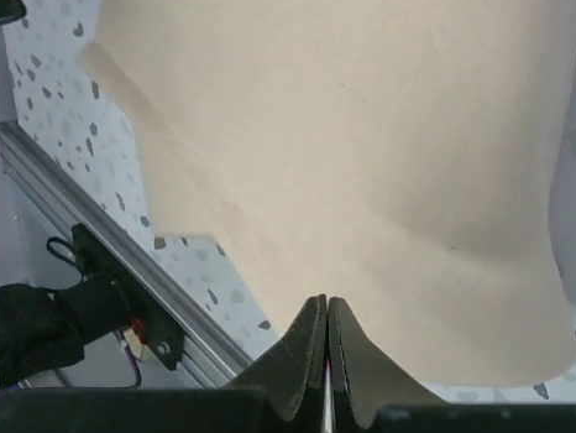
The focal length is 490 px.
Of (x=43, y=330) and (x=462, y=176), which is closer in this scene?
(x=462, y=176)

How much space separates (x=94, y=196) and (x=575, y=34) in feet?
1.603

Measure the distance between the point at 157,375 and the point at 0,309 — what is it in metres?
0.193

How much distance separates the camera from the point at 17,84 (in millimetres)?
578

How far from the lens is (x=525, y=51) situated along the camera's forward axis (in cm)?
14.5

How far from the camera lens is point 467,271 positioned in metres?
0.177

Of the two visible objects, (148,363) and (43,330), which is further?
(148,363)

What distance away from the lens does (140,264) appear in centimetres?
51.0

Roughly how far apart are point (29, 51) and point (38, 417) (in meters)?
0.577

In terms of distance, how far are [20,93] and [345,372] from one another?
1.995ft

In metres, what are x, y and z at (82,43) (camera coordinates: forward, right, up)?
(0.442, -0.176, 0.147)

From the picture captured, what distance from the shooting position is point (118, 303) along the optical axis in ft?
1.724

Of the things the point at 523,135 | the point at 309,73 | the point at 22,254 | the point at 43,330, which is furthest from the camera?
the point at 22,254

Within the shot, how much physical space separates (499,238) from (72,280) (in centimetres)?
62.6

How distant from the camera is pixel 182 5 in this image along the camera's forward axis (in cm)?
25.3

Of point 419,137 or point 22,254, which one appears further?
point 22,254

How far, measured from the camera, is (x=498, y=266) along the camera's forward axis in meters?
0.171

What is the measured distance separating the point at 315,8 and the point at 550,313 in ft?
0.488

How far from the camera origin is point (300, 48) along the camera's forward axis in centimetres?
20.7

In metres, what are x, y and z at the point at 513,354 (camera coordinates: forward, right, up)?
(0.177, 0.087, -0.053)

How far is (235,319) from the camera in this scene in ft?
1.383

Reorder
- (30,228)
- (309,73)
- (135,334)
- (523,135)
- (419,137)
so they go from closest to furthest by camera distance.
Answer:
(523,135), (419,137), (309,73), (135,334), (30,228)

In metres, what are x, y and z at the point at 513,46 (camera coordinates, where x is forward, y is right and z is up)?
(0.146, 0.069, 0.052)
